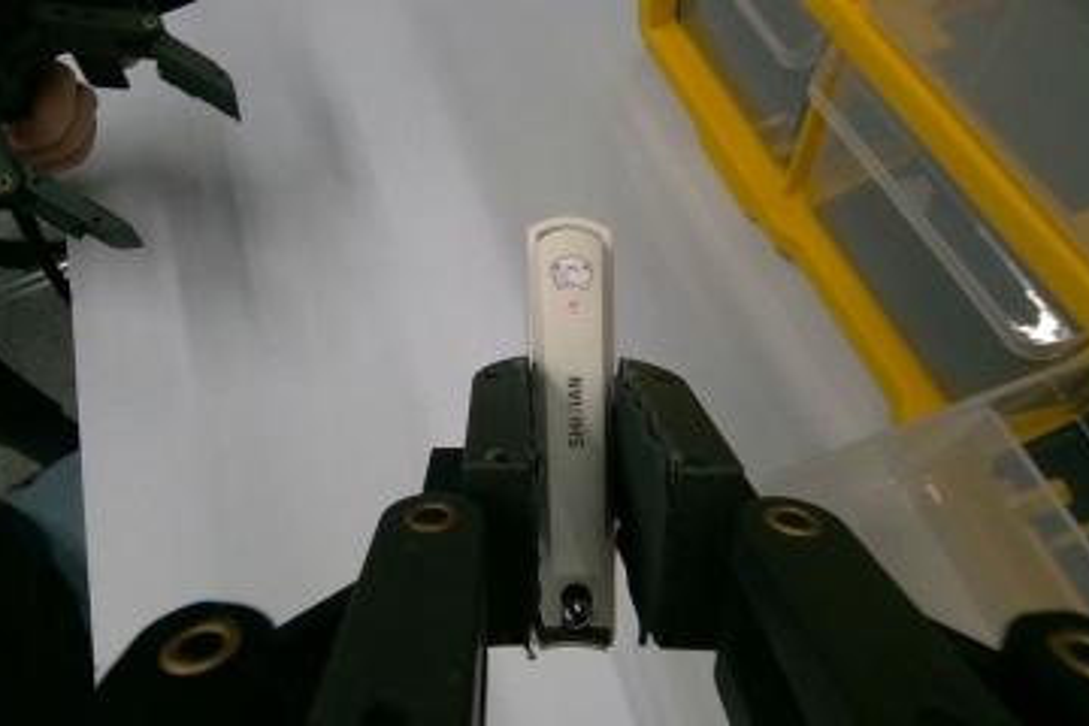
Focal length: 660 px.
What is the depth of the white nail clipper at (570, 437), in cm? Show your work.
Physical size ≈ 5.9 cm
Edges: (568, 219), (572, 642)
Size in the image = sqrt((572 - 568)^2 + (642 - 219)^2) = 423 px
Distance from the camera = focal length * physical size / size in the image = 660 * 5.9 / 423 = 9.2 cm
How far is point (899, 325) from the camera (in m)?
0.253
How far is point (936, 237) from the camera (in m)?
0.192
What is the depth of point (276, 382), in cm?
32.2
